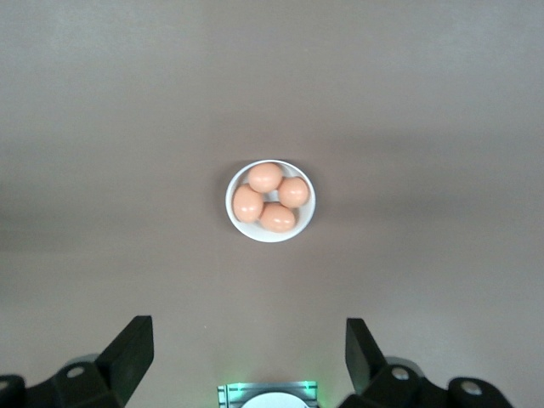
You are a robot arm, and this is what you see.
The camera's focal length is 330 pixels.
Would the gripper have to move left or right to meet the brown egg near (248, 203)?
left

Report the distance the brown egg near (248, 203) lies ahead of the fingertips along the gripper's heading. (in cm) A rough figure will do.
29 cm

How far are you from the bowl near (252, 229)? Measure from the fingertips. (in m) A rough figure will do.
0.31 m

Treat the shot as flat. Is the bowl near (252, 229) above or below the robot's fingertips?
above

